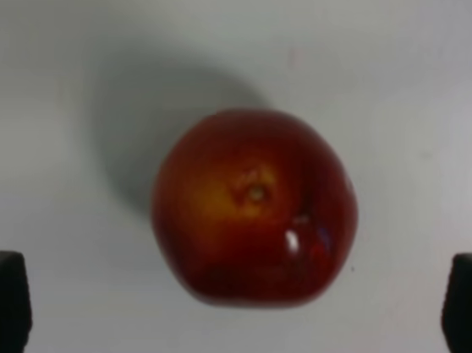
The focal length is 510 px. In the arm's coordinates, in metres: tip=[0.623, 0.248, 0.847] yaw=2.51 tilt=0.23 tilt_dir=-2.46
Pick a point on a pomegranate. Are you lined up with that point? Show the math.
Pomegranate: pixel (255, 206)
Going straight down, the gripper lands at: (227, 246)
Error right in the image ≈ 0.008 m
Error up in the image ≈ 0.012 m
Image right, in the arm's axes = (cos(yaw), sin(yaw)) = (cos(2.51), sin(2.51)) = (-0.807, 0.590)
Image up, in the arm's axes = (-sin(yaw), cos(yaw)) = (-0.590, -0.807)
Move = error right · image right + error up · image up = 0.008 · (-0.807, 0.590) + 0.012 · (-0.590, -0.807) = (-0.014, -0.005) m
Goal = tip + move = (0.623, 0.248) + (-0.014, -0.005) = (0.609, 0.243) m
Length of the move = √((-0.014)² + (-0.005)²) = 0.015 m
Lined up (within 0.02 m)? 0.015 < 0.02, so yes
